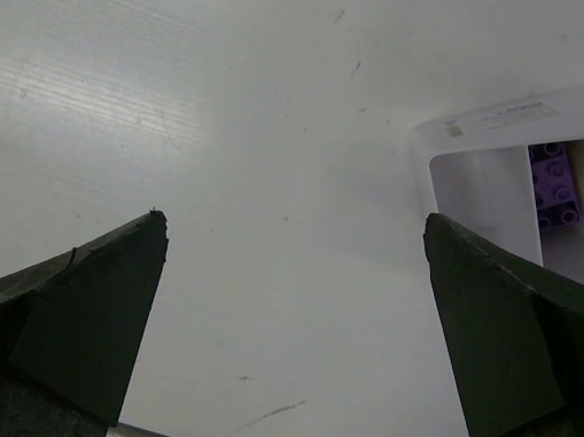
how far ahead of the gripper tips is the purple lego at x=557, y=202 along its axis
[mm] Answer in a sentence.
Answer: Only counting the approach direction, the purple lego at x=557, y=202 is forward of the fingertip plane by 82 millimetres.
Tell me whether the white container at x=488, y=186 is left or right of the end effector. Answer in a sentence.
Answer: To bring the tool in line with the white container at x=488, y=186, nudge it right.
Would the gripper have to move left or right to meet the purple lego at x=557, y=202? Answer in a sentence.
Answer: Measured against the claw, the purple lego at x=557, y=202 lies right.
